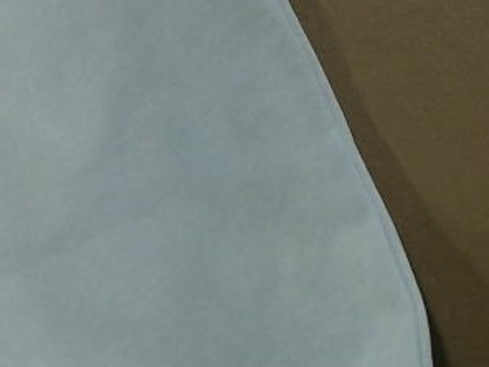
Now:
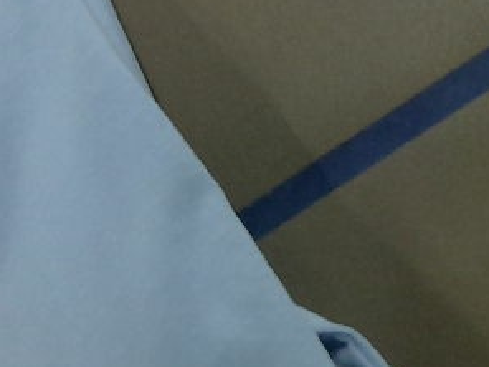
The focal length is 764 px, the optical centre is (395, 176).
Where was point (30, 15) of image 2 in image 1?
out of view
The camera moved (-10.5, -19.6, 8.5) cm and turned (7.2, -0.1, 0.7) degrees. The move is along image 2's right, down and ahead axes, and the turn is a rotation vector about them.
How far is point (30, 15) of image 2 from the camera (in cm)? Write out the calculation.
Match in image 1: out of view, so can't triangulate
Depth ≈ 22.7 cm
